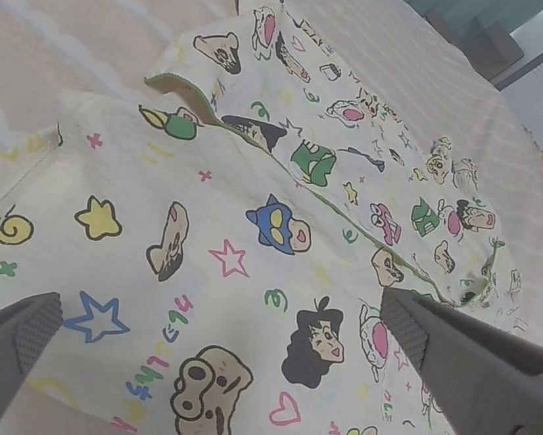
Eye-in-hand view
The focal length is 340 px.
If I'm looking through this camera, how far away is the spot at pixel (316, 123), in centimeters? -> Depth: 32.0 centimeters.
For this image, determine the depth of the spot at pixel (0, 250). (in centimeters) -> Its depth is about 11.8 centimeters.
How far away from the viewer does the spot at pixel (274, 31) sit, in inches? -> Roughly 11.7 inches.
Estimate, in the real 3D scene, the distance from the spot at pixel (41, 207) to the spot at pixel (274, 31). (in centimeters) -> My estimate is 26.2 centimeters.
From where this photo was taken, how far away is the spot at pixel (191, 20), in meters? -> About 0.258 meters from the camera.
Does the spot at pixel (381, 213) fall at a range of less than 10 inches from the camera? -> No
